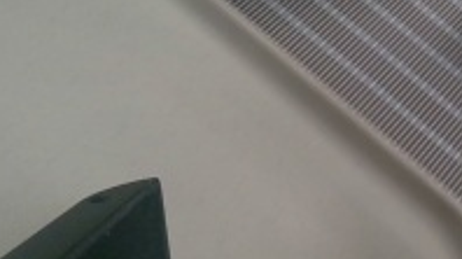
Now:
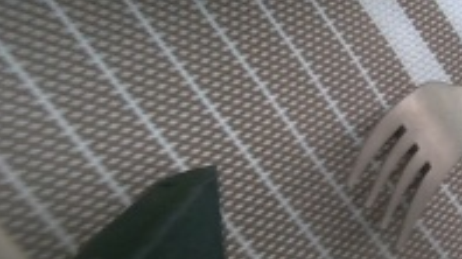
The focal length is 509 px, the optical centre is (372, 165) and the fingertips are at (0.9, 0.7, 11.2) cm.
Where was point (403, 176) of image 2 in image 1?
out of view
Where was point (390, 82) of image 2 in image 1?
out of view
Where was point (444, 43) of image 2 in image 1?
out of view
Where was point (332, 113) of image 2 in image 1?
[457, 5]
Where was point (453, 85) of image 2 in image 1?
out of view
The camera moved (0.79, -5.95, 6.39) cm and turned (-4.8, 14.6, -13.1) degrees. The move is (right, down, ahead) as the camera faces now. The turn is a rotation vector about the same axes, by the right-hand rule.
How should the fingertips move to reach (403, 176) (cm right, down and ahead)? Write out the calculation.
In image 1: out of view, so can't triangulate
Depth ≈ 12.8 cm
Right of the camera = (x - centre x) × depth / focal length = (403 - 372) × 12.8 / 509 = 0.8 cm
Down from the camera = (y - centre y) × depth / focal length = (176 - 165) × 12.8 / 509 = 0.3 cm
From the fingertips = (right, down, depth) - fingertips = (0.8, 0.3, 12.8) - (0.9, 0.7, 11.2) = (-0.1, -0.4, 1.6) cm
Between the fingers? no
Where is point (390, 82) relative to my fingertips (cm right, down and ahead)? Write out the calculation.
In image 1: out of view, so can't triangulate
Depth ≈ 13.2 cm
Right of the camera = (x - centre x) × depth / focal length = (390 - 372) × 13.2 / 509 = 0.5 cm
Down from the camera = (y - centre y) × depth / focal length = (82 - 165) × 13.2 / 509 = -2.2 cm
From the fingertips = (right, down, depth) - fingertips = (0.5, -2.2, 13.2) - (0.9, 0.7, 11.2) = (-0.4, -2.9, 2.0) cm
Between the fingers? no
